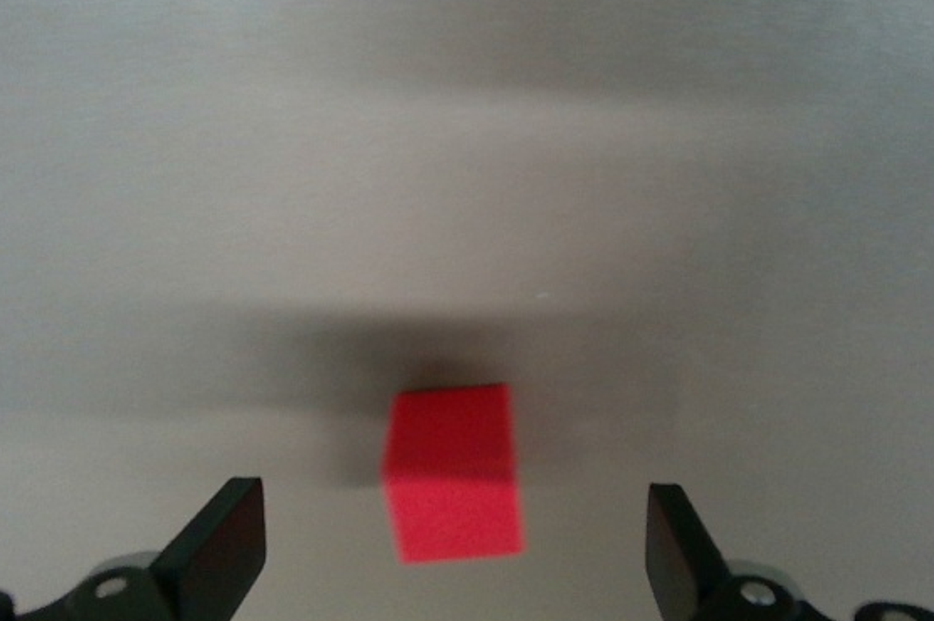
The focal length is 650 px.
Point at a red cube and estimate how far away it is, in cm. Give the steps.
Pixel: (452, 472)
Opposite edges: (442, 388), (457, 558)
Size in pixels = sqrt((457 - 442)^2 + (558 - 388)^2) = 171 px
Actual size ≈ 4.7 cm
Distance from the camera = focal length * actual size / size in pixels = 650 * 4.7 / 171 = 17.9 cm
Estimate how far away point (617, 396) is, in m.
0.195
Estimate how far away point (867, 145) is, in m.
0.163
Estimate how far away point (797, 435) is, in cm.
20.2
